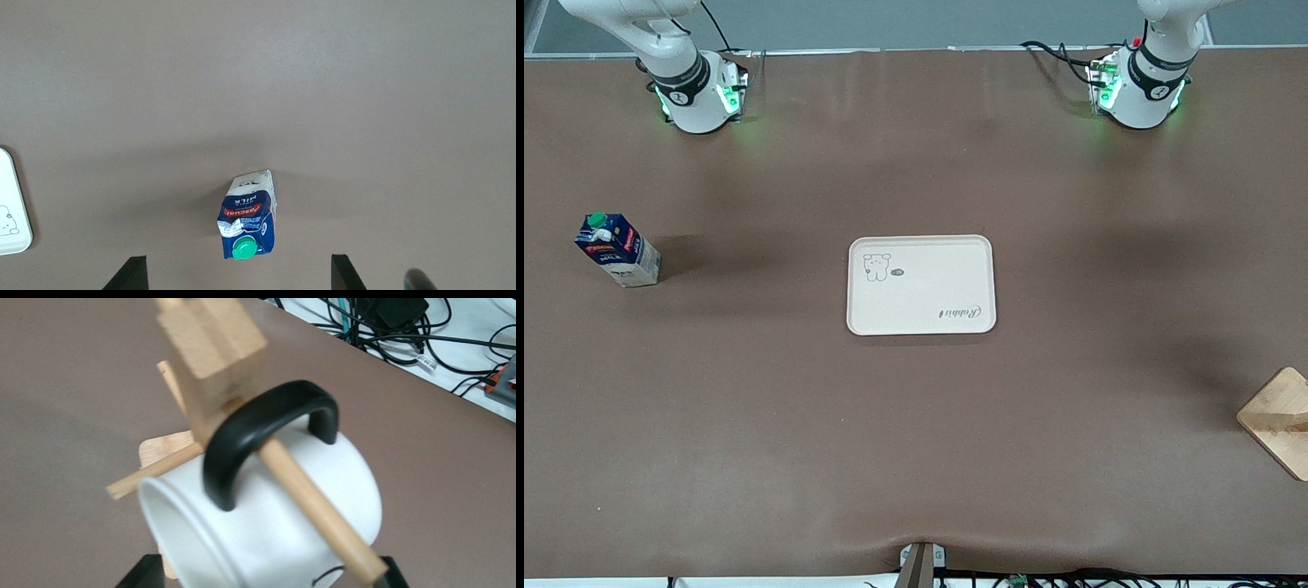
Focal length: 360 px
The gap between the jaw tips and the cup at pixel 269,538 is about 1.5 in.
